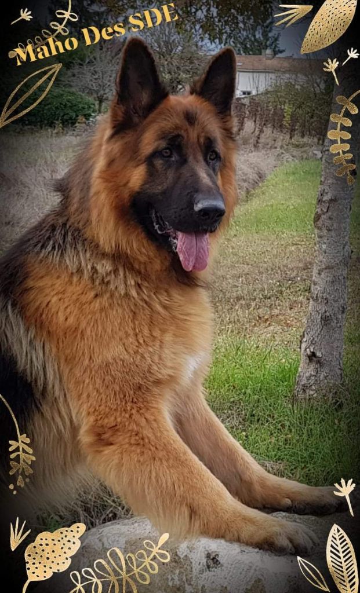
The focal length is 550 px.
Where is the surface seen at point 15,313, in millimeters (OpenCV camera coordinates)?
(-691, 69, 2322)

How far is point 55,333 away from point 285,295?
104cm

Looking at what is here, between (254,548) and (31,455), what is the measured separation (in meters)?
1.00

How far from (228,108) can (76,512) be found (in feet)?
6.21

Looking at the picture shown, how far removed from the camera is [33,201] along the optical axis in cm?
239

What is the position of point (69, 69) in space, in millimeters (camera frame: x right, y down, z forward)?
(-455, -934, 2275)

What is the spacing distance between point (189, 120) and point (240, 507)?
5.15ft

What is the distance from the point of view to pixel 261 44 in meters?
2.37

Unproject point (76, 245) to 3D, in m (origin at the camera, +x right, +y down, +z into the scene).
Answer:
(-0.44, -0.22, 2.35)

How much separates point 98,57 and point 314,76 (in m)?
0.91

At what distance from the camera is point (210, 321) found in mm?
2525

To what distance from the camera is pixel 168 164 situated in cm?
221

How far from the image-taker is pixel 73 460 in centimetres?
241

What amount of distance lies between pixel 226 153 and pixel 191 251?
46 cm

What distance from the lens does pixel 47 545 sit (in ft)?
7.33

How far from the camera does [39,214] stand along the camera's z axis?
2402 mm

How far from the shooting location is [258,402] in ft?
8.26

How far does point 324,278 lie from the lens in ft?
8.19
